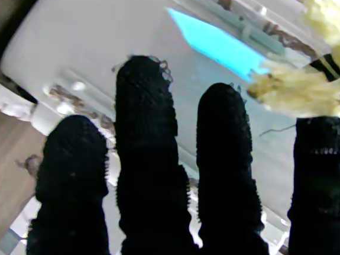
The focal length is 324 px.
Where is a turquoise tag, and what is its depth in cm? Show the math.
Position in the image: (215, 45)
Edges: (207, 56), (223, 31)
Apparent size = sqrt((223 - 207)^2 + (56 - 31)^2) = 30 px
True size ≈ 2.1 cm
Depth = focal length * true size / apparent size = 324 * 2.1 / 30 = 22.7 cm
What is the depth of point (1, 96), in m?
0.23
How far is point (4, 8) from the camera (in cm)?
23.7
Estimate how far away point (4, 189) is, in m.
0.39
